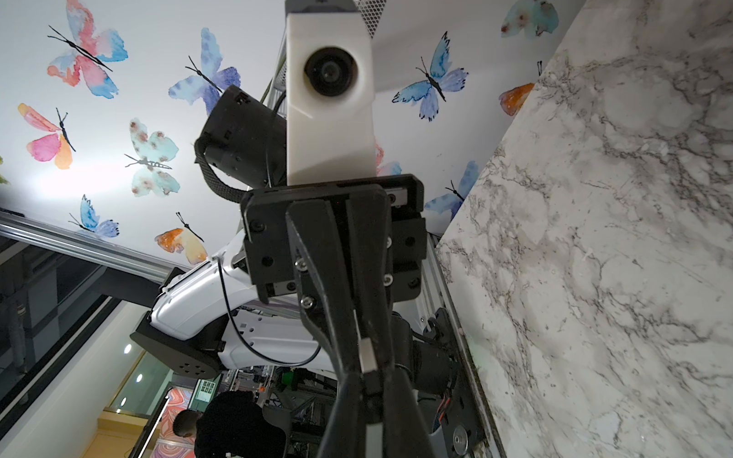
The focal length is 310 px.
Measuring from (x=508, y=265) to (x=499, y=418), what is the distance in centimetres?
18.0

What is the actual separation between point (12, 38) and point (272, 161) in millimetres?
698

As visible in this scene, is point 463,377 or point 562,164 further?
point 463,377

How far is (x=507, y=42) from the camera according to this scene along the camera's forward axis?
53.7 cm

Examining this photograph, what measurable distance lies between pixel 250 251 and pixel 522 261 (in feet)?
1.21

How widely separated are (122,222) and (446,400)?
28.77 inches

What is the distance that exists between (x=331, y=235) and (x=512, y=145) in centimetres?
47.9

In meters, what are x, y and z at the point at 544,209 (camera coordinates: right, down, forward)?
(0.235, -0.025, 0.403)

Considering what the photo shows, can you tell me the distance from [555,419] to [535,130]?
36.0cm

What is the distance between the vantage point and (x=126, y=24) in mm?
523

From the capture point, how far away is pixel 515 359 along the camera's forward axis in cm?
37.8

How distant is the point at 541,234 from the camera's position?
0.40 m

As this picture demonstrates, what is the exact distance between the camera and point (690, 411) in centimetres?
22.0

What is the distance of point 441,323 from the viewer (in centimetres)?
53.2

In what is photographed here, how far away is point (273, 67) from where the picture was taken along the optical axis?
559mm

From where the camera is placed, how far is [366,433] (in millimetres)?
81

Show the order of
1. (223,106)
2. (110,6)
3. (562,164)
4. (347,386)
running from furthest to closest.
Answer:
(110,6), (562,164), (223,106), (347,386)

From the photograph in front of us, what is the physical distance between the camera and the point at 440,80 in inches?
22.42

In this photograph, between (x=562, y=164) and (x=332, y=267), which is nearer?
(x=332, y=267)

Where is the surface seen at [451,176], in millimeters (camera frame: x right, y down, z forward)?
(184, -106, 659)

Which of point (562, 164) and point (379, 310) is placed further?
point (562, 164)

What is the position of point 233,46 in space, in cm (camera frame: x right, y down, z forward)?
(-24.0, -30.7, 54.2)

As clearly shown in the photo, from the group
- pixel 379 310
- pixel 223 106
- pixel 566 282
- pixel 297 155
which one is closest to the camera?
pixel 379 310
